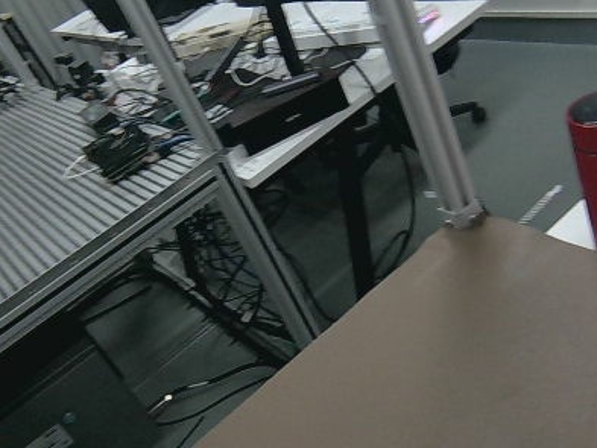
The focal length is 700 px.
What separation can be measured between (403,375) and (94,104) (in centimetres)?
123.9

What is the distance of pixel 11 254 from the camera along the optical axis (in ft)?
3.977

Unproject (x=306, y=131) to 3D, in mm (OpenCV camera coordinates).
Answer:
(15, -176, 1353)

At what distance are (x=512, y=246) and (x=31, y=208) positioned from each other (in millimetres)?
964

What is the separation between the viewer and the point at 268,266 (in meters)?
1.349

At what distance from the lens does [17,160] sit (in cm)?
160.1

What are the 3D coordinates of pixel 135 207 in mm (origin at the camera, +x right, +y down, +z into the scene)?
(-268, -27, 1167)

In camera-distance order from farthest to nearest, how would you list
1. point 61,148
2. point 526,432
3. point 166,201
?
point 61,148, point 166,201, point 526,432

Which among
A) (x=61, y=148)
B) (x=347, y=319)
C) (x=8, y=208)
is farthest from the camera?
(x=61, y=148)

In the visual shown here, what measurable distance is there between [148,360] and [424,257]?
1442 mm

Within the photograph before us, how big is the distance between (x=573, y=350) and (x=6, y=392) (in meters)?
1.166

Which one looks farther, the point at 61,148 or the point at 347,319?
the point at 61,148

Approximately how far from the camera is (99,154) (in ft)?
4.403

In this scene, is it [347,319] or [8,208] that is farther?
[8,208]

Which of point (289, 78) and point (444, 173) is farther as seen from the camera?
point (289, 78)

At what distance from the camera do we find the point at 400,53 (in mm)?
645

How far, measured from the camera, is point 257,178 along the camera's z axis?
129.5cm

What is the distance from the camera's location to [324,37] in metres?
1.517

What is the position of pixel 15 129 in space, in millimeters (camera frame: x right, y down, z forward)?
(-711, -236, 1793)

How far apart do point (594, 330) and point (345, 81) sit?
94.1 cm

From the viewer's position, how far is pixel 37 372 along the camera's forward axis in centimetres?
140.2

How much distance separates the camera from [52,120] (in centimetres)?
173.6

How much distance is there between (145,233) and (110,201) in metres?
0.100
